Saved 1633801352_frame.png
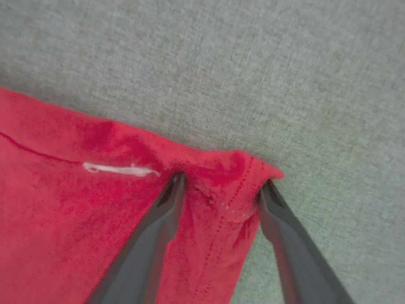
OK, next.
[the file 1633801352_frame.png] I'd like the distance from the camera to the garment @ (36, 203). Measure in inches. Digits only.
4
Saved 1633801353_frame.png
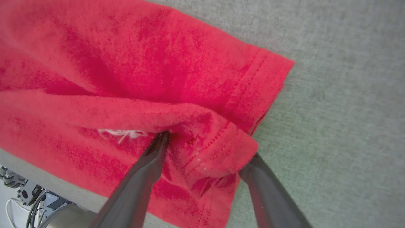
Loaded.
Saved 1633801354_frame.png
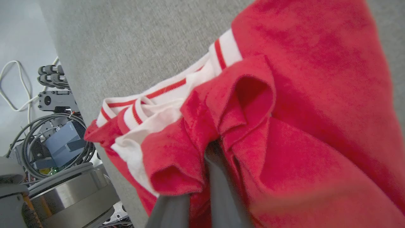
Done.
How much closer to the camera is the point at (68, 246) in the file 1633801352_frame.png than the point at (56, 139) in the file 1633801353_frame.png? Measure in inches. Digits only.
1
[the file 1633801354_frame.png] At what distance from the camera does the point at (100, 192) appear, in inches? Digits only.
12
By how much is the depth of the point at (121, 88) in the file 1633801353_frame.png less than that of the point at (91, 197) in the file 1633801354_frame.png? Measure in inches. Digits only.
7
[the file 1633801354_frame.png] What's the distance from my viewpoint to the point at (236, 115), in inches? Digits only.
3
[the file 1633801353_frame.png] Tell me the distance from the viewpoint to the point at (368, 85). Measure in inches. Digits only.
3
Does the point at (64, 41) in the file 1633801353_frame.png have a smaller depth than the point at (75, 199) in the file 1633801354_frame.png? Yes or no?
Yes.
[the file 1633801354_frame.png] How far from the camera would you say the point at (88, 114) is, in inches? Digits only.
6
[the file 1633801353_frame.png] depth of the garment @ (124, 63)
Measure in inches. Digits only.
4
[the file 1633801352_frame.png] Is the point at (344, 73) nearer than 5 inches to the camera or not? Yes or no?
Yes.
